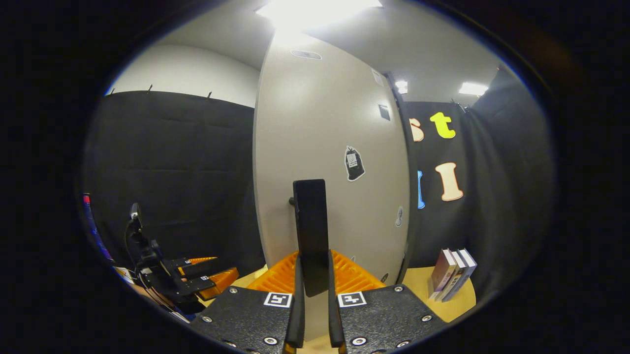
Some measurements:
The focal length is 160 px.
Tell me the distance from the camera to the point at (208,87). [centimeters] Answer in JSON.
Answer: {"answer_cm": 116.9}
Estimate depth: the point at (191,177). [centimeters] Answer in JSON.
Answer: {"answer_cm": 76.0}
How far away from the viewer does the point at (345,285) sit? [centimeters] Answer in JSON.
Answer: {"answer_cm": 7.9}
